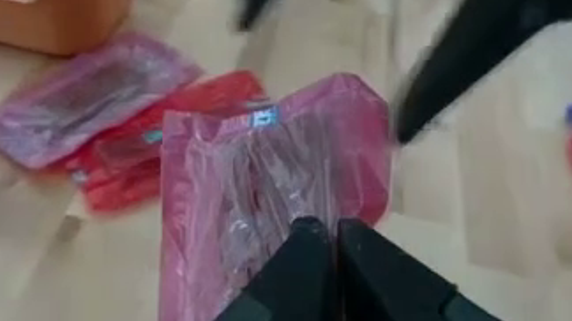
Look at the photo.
From where the picture was taken, the surface at (x=421, y=20) is about 40.1 cm away.
As far as I can tell, the surface at (x=85, y=124) is 27.1 cm from the camera.
Between the surface at (x=71, y=175) and the surface at (x=382, y=156), the more distant from the lens is the surface at (x=71, y=175).
